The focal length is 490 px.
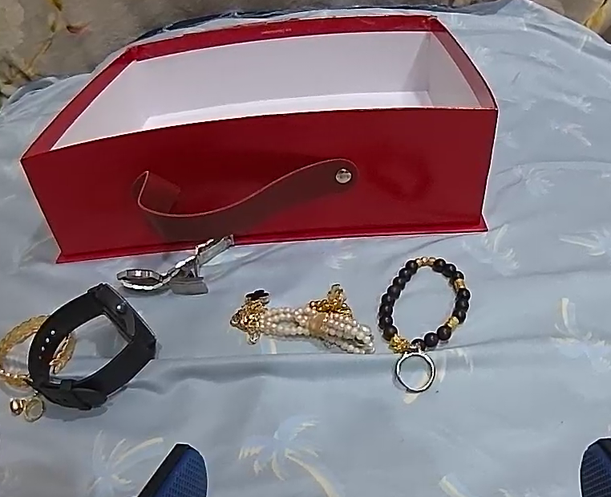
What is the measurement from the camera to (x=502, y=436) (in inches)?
8.24

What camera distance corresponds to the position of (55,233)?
348 millimetres

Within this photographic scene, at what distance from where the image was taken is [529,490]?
18.5cm

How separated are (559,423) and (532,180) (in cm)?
22.8

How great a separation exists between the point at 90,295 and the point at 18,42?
0.643 meters

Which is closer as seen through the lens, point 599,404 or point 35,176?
point 599,404

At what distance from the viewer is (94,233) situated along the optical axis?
34.7cm

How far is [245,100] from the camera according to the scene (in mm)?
529

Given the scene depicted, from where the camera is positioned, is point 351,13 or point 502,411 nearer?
point 502,411

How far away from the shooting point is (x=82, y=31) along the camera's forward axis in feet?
2.161

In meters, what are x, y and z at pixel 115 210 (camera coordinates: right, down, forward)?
(-0.135, -0.029, 0.334)

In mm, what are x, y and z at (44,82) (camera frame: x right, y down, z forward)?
(-439, -282, 710)

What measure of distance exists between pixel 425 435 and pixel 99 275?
250 mm

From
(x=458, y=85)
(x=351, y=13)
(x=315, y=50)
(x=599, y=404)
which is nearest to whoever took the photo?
(x=599, y=404)

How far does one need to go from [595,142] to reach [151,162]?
1.317 ft

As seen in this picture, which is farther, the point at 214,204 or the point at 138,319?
the point at 214,204

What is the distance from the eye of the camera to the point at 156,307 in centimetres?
30.7

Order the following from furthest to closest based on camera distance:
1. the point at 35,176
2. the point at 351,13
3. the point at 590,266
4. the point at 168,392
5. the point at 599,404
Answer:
the point at 351,13 > the point at 35,176 > the point at 590,266 > the point at 168,392 > the point at 599,404

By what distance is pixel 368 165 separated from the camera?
1.010ft

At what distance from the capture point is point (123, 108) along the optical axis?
483 mm

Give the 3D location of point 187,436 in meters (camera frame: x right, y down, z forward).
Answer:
(-0.062, 0.091, 0.231)

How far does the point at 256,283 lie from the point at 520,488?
0.196 m

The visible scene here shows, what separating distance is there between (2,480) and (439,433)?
24.1 cm
